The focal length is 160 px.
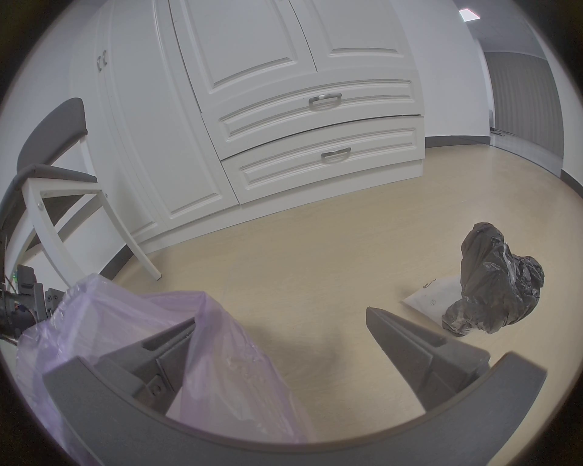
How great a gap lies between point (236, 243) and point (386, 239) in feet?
1.510

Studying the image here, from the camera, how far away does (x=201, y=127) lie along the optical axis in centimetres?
42.6

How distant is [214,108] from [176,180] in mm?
312

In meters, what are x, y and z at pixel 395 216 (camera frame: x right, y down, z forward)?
(0.295, -0.048, 0.399)

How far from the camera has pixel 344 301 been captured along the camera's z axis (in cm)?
25.4

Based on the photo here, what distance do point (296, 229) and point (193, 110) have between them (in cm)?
54.0

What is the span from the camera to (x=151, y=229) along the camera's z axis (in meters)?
0.636

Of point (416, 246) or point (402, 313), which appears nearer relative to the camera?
point (402, 313)

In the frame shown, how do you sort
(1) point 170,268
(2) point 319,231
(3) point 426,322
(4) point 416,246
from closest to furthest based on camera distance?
1. (3) point 426,322
2. (4) point 416,246
3. (2) point 319,231
4. (1) point 170,268

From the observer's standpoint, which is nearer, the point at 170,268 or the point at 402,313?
the point at 402,313

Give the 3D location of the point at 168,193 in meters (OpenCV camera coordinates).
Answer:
(-0.517, -0.168, 0.549)

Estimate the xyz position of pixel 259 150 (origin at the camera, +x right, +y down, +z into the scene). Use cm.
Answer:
(-11.0, -28.0, 49.2)

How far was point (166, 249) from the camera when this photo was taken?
687 mm

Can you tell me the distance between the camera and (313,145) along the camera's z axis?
49.0cm

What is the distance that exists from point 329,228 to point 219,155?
44.4 cm

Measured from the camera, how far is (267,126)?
0.444 meters

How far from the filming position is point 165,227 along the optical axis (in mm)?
636

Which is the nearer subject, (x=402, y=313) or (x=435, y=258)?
(x=402, y=313)

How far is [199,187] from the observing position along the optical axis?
21.63 inches

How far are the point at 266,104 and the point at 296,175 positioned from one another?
0.860ft

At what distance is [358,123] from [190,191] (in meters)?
0.671

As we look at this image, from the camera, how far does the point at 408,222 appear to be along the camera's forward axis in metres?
0.361

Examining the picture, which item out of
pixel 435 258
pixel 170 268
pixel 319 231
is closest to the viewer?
pixel 435 258
